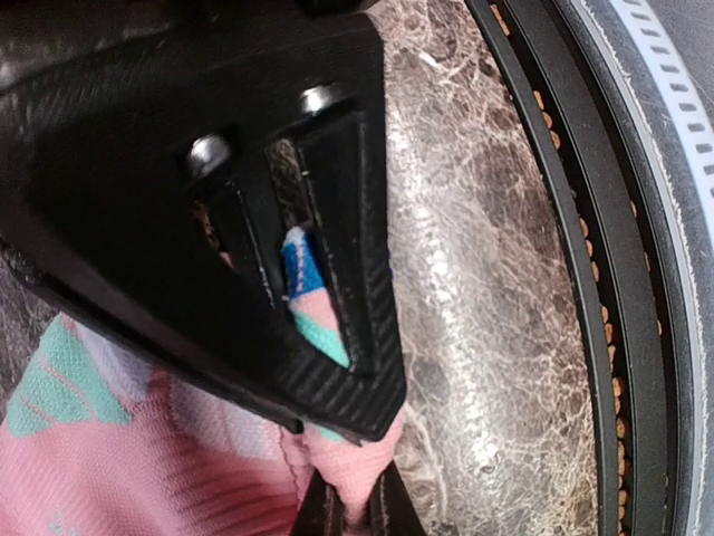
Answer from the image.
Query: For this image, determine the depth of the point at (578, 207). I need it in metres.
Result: 0.123 m
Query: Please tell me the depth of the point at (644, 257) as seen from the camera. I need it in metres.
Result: 0.117 m
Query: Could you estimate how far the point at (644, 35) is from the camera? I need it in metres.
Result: 0.127 m
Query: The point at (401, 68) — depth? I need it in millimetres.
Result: 119 mm
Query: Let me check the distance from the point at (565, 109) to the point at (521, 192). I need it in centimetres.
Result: 4.3 cm
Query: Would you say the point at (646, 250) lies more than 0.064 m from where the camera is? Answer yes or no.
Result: Yes
